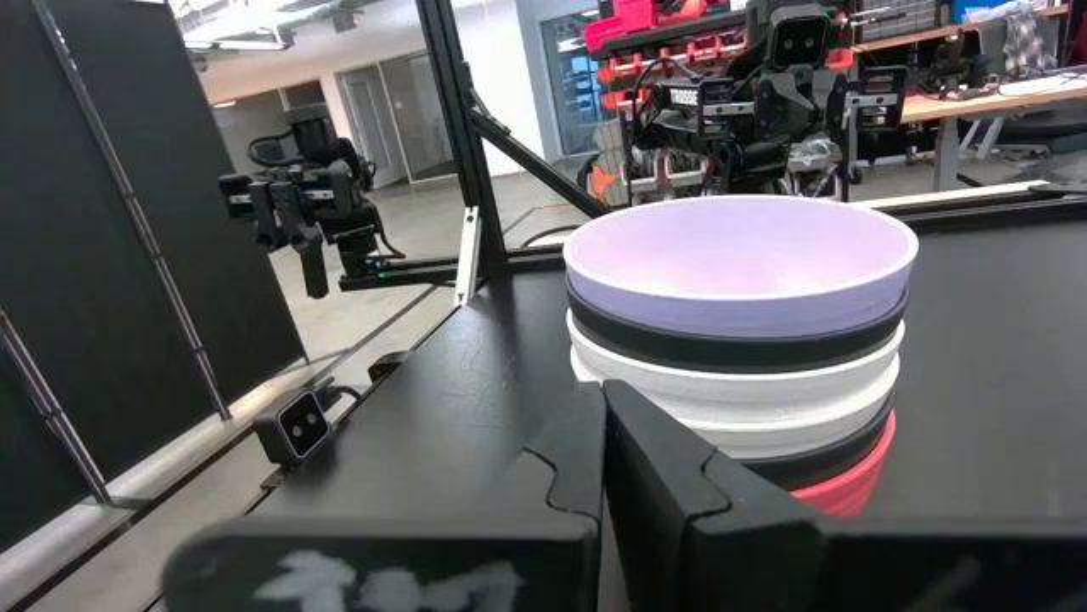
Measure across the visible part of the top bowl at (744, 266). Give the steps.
True size ≈ 12.5 cm
Edges: (568, 266), (911, 266)
Apparent size = 911 - 568 = 343 px
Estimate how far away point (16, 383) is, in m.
1.60
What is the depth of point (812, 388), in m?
0.19
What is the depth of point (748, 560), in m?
0.04
